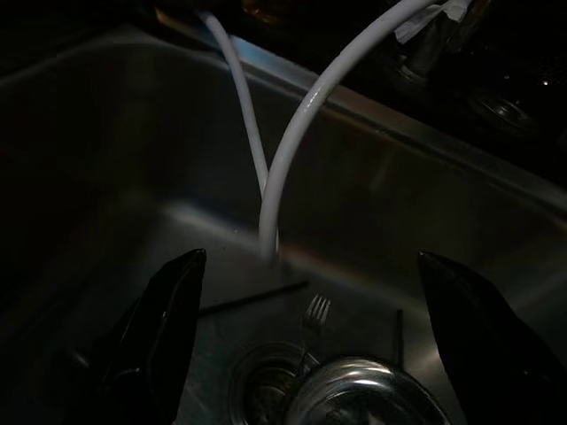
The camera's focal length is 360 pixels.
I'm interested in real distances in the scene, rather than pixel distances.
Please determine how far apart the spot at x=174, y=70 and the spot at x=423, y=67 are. Approximately 0.237 m
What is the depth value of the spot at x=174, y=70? Approximately 0.306 m
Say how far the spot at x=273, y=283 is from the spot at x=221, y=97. Approximately 0.220 m
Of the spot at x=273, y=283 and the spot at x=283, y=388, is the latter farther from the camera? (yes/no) No
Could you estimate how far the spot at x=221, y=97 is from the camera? Approximately 0.326 m
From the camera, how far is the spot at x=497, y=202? Approximately 0.347 m
